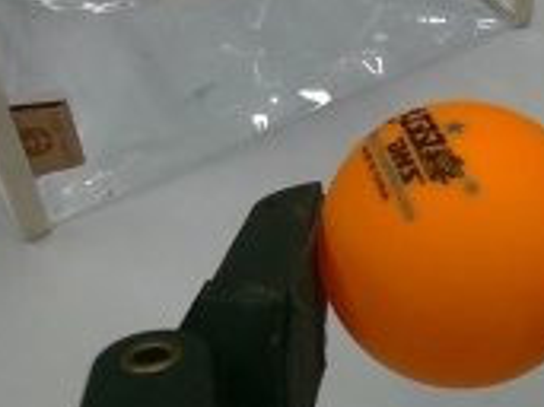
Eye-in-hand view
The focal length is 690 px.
(1) Calculate the distance from the surface at (268, 154) to the surface at (144, 313). Use centimeters.
Solution: 8.3
(2) I'd like to know the distance between the surface at (300, 55) and the surface at (427, 208). Use centimeters.
Solution: 27.1
(3) Depth order question: does the surface at (354, 240) come after the surface at (144, 313) going away from the camera? (Y/N)
Solution: N
(4) Which is nearer in depth, the surface at (427, 208) or the surface at (300, 55)?
Solution: surface at (427, 208)
(5) What's the distance from my viewpoint to the surface at (510, 14), in centimeters?
Solution: 33.4
(6) How much more depth does the surface at (268, 154) have than the surface at (513, 179), in centimeters?
Solution: 22.7
(7) Distance, the surface at (510, 14) to the surface at (354, 240), in centimeters?
Solution: 29.9
